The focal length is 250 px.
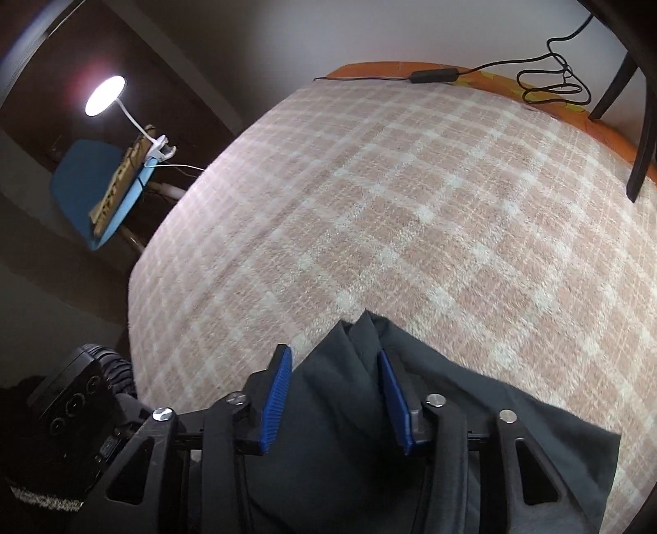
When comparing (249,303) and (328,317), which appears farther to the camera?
(249,303)

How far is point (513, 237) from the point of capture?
12.1 centimetres

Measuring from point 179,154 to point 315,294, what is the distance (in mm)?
1623

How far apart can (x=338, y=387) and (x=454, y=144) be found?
7.63 inches

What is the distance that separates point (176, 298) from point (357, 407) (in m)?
0.228

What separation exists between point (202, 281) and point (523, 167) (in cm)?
30.0

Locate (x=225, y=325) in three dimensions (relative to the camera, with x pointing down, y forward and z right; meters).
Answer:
(0.038, 0.198, -0.087)

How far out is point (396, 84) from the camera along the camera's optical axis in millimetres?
234

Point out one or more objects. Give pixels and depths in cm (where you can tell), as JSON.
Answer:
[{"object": "pink-and-white plaid blanket", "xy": [411, 206], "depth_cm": 16.1}, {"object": "lit lamp", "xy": [105, 88]}, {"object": "black cable", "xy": [550, 78]}, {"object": "pants", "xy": [337, 411], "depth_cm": 12.5}, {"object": "blue chair", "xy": [82, 185]}, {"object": "tripod leg", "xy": [645, 136]}]

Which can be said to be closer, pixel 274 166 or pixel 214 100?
pixel 274 166

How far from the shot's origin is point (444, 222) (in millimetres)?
147

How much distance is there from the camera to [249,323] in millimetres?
187

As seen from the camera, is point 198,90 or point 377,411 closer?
point 377,411

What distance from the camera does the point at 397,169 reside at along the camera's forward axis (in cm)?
17.9

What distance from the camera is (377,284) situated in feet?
0.499

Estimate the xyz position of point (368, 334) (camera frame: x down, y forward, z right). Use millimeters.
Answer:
(29, 135, 21)

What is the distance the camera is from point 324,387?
13.3 centimetres

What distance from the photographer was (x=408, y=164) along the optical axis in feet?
0.577
